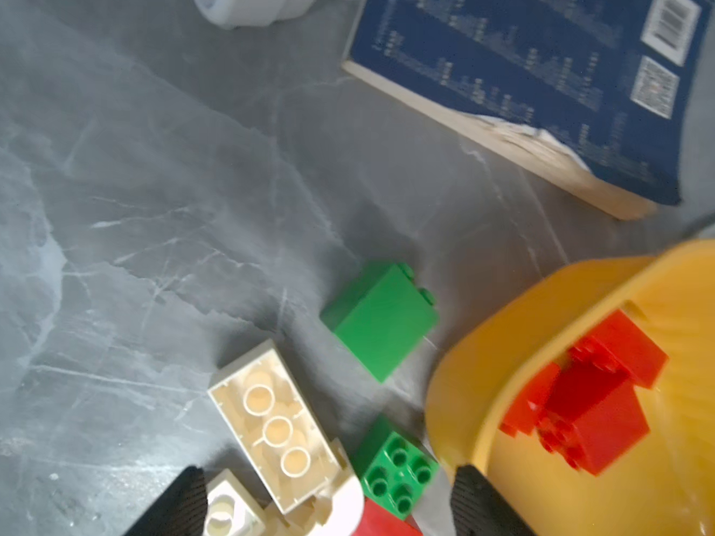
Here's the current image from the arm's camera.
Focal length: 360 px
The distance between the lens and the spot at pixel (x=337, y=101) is 17.7 cm.
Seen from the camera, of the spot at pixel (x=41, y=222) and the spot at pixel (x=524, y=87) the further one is the spot at pixel (x=524, y=87).
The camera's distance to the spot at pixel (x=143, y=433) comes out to 15.8 cm.
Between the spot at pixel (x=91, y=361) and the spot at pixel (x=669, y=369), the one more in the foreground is the spot at pixel (x=91, y=361).
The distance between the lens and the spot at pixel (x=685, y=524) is 24.6 cm.
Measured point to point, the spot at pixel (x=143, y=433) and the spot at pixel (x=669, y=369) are 29.2 cm apart.
